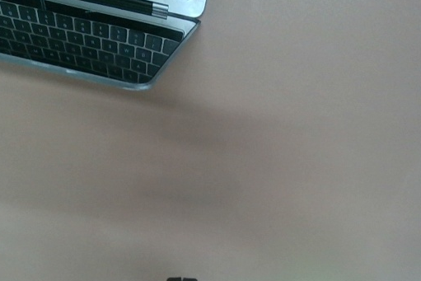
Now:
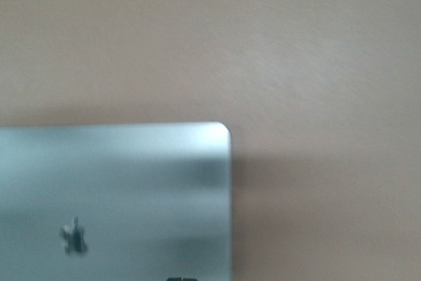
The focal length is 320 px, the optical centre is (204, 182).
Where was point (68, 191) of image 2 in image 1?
out of view
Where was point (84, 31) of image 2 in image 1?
out of view
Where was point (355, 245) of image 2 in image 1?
out of view
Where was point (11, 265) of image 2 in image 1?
out of view
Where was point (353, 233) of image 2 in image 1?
out of view
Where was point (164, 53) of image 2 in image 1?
out of view
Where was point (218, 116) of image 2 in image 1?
out of view
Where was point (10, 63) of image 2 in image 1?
out of view
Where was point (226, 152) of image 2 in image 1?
out of view
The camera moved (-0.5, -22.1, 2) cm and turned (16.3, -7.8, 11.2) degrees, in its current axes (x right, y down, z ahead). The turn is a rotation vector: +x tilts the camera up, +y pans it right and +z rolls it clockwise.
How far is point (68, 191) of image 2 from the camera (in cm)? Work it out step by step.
Match in image 1: out of view, so can't triangulate
Depth ~ 30.0 cm
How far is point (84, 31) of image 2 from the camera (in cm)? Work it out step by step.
Match in image 1: out of view, so can't triangulate
Depth ~ 27.6 cm
